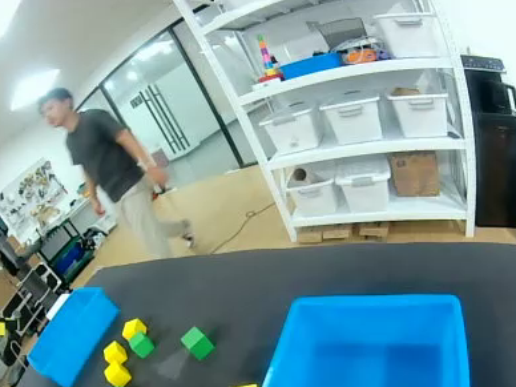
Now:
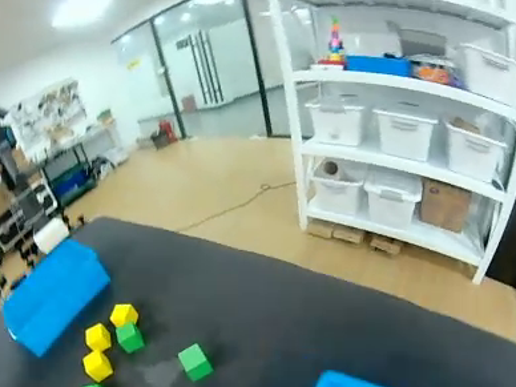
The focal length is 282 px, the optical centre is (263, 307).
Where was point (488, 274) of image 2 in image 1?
[479, 223]
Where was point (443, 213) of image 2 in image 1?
[416, 181]
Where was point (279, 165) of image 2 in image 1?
[258, 191]
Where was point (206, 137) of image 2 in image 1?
[184, 185]
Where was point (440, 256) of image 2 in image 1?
[428, 222]
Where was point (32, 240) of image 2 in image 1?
[45, 317]
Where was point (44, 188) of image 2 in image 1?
[45, 268]
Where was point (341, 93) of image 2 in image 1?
[289, 104]
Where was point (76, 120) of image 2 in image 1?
[58, 198]
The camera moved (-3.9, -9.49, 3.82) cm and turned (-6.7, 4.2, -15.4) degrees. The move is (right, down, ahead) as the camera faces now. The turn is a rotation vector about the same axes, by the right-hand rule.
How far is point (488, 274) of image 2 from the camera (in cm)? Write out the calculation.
Match in image 1: (479, 223)
Lens distortion: too large to triangulate
Depth by eye ≈ 121.2 cm
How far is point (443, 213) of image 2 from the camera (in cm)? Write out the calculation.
Match in image 1: (416, 181)
Lens distortion: too large to triangulate
Depth by eye ≈ 122.7 cm
